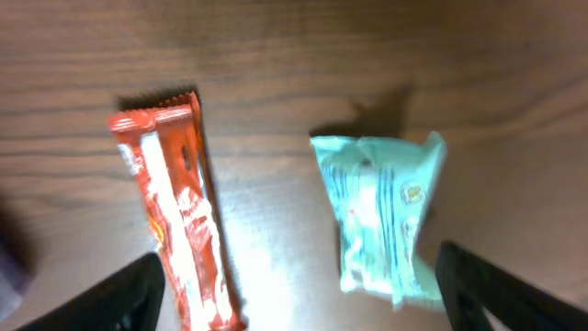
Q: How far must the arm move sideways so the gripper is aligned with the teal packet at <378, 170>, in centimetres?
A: Close to 5.0 cm right.
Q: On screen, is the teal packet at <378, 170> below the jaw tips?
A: Nope.
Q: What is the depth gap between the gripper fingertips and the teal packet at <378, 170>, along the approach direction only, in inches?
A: About 3.2 in, forward only.
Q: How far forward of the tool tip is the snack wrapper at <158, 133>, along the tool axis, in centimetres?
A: It's 10.5 cm.
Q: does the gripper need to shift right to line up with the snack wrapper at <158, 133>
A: Nope.
